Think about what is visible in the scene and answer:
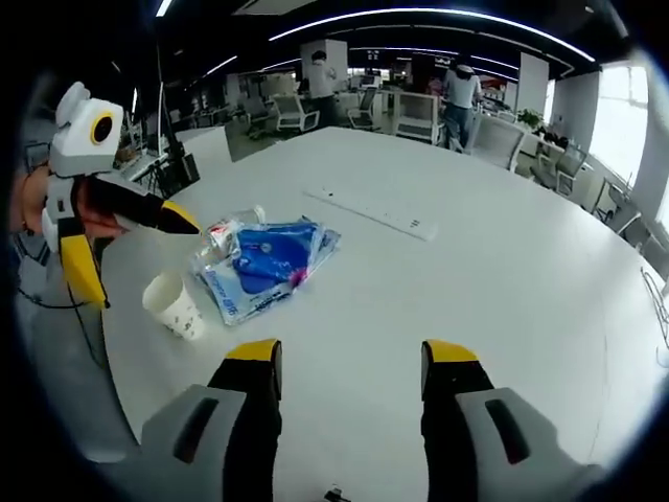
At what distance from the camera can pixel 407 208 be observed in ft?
1.449

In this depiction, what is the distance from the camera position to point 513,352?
199 millimetres

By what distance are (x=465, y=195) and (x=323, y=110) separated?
124.18 inches

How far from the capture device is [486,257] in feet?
1.078

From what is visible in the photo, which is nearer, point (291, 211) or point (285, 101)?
point (291, 211)

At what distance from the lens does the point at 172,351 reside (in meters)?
0.210

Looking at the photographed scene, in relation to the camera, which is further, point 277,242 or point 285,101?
point 285,101

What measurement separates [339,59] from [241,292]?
5.969 metres

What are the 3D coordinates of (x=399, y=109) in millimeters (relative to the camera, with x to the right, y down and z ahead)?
(596, -1487, 2056)

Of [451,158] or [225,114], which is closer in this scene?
[451,158]

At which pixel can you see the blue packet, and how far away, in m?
(261, 267), 0.304 m

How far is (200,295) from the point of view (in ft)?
0.941

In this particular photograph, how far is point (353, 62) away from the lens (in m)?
2.815

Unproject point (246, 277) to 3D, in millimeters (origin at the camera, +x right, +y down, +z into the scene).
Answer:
(-146, 49, 299)

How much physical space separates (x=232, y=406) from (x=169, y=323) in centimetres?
22.1

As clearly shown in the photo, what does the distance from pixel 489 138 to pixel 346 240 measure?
5.239 feet

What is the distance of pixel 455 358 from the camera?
79 millimetres

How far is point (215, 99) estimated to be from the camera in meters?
3.856
